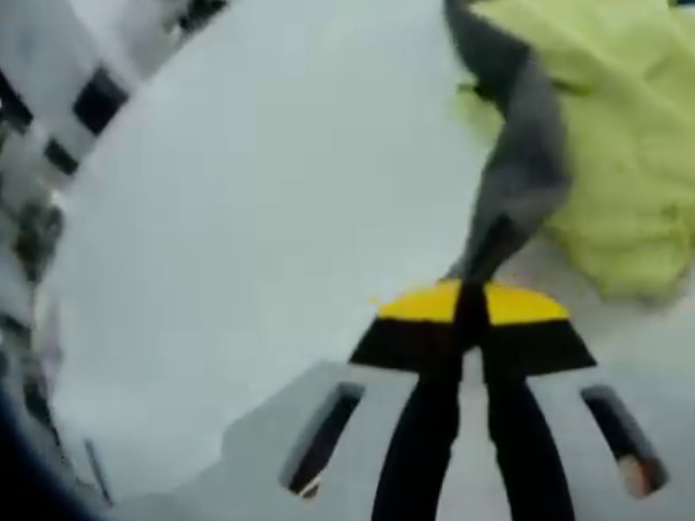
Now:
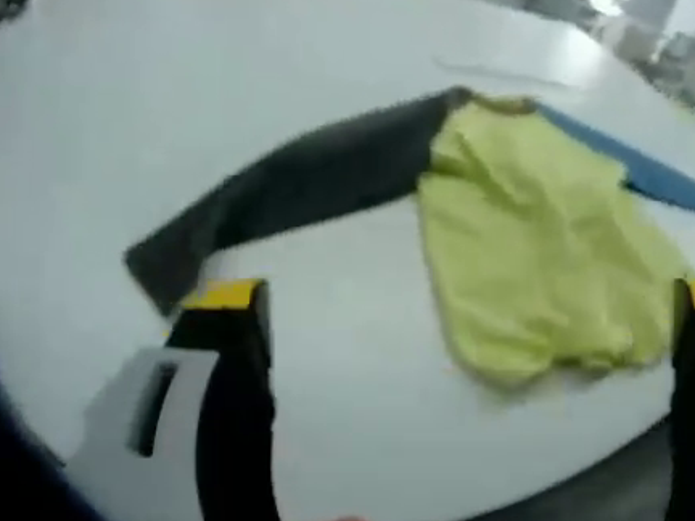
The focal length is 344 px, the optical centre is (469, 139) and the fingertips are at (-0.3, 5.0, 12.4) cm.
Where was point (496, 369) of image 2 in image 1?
[640, 281]
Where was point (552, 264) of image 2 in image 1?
[644, 135]
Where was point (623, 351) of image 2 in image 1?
out of view
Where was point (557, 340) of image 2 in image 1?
[686, 219]
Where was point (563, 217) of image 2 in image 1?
[631, 75]
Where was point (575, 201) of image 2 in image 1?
[637, 49]
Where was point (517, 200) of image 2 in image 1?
[572, 81]
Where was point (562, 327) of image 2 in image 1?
[686, 202]
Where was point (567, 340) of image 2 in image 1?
out of view
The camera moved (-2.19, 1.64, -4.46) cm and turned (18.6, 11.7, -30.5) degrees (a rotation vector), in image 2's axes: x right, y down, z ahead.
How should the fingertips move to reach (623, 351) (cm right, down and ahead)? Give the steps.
Match in image 1: out of view, so can't triangulate
Estimated depth ≈ 20.9 cm
Right of the camera ≈ 12.0 cm
Down from the camera ≈ 16.5 cm
Offset = (right, down, depth) - fingertips = (12.0, 16.5, 20.9) - (-0.3, 5.0, 12.4) = (12.3, 11.5, 8.5) cm
Between the fingers? no
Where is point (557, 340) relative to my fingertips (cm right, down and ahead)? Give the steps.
Match in image 1: (686, 219)
Lens distortion: noticeable, but triangulation still works here
Corrected for the turn = (686, 219) rotated by (-18.6, -11.7, 30.5) degrees = (526, 429)
Parallax in y = 429 - 340 = 89 px
Pixels from centre = 429 - 139 = 290 px
Depth = (focal length × move down - pixels from centre × move ahead) / parallax = (344 × 1.64 - 290 × (-4.46)) / 89 = (564.16 - (-1293.4)) / 89 = 1857.56 / 89 = 20.9 cm
Right of the camera ≈ 6.3 cm
Down from the camera ≈ 14.4 cm
Offset = (right, down, depth) - fingertips = (6.3, 14.4, 20.9) - (-0.3, 5.0, 12.4) = (6.6, 9.4, 8.5) cm
Between the fingers? no
